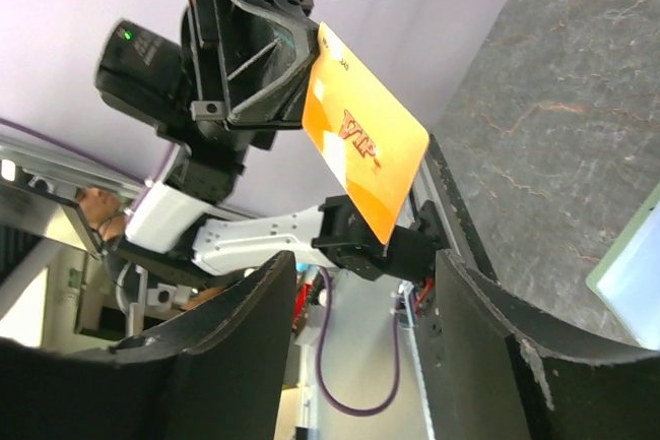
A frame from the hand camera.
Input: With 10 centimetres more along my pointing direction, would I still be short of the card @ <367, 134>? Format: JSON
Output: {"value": false}
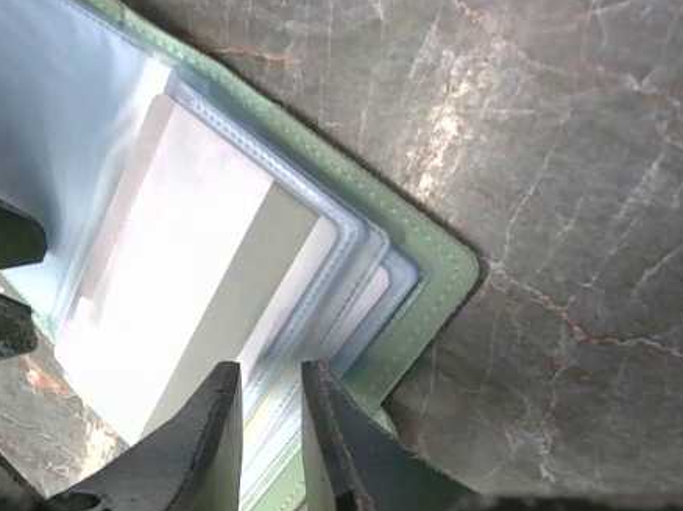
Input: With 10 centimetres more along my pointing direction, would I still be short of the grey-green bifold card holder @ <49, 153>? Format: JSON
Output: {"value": false}
